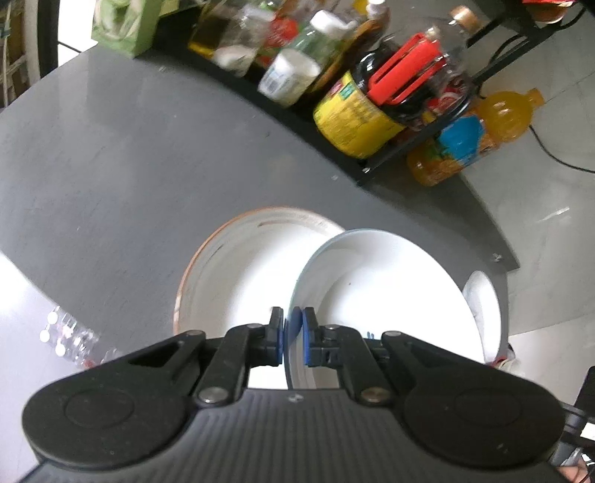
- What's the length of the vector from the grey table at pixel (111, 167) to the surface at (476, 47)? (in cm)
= 52.1
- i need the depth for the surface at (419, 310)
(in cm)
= 20.8
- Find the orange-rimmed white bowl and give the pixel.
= (238, 268)
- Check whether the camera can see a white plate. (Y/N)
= Y
